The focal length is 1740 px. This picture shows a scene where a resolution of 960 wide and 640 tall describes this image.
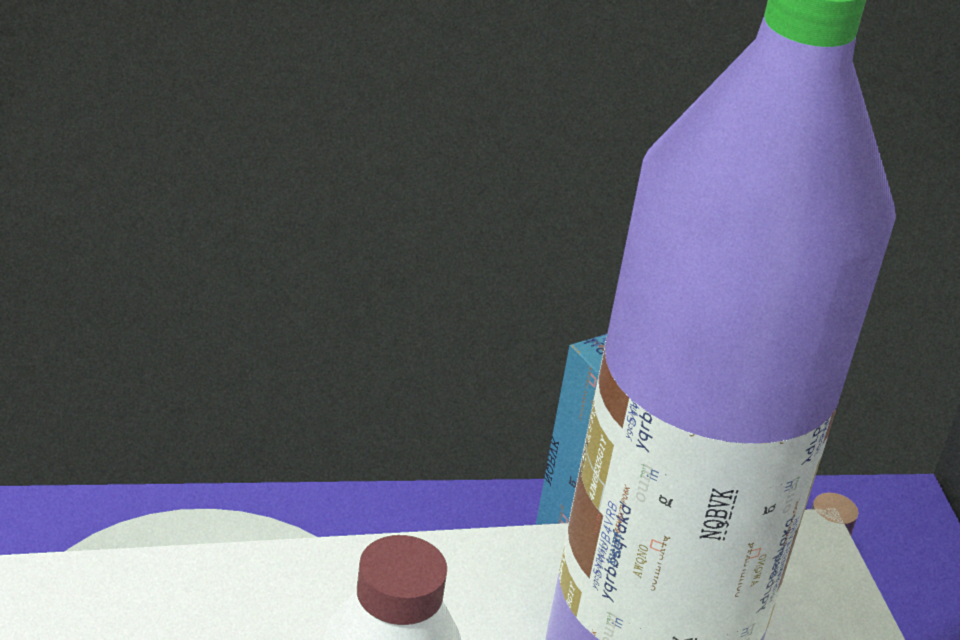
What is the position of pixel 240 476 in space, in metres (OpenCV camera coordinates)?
(-0.277, 0.181, 2.012)

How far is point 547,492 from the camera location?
3.299 feet

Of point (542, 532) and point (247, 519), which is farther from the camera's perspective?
point (247, 519)

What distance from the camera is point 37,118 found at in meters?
2.58

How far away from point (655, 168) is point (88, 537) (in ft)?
1.78

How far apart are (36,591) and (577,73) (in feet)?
7.43

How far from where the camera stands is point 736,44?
3.06 metres

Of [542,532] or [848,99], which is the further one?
[542,532]

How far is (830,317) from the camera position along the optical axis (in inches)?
22.95

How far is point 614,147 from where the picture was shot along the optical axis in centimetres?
271.7

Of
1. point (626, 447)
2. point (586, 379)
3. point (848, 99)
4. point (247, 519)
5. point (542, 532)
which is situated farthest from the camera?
point (247, 519)

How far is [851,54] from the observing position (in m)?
0.56

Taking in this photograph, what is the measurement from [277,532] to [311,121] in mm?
1697

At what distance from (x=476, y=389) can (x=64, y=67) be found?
0.96 metres

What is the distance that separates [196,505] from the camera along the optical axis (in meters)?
1.07

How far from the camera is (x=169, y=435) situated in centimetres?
205.4

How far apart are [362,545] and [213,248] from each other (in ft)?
5.40

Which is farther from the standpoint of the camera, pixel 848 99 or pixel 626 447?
pixel 626 447

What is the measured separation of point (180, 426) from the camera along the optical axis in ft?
6.79

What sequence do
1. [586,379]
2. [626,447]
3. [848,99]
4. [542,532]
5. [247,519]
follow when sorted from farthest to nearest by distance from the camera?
1. [247,519]
2. [586,379]
3. [542,532]
4. [626,447]
5. [848,99]

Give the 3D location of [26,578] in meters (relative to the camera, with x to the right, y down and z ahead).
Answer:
(-0.189, 0.108, 0.727)

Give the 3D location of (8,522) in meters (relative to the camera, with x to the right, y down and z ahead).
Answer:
(-0.280, 0.120, 1.036)

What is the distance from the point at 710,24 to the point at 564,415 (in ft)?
7.36
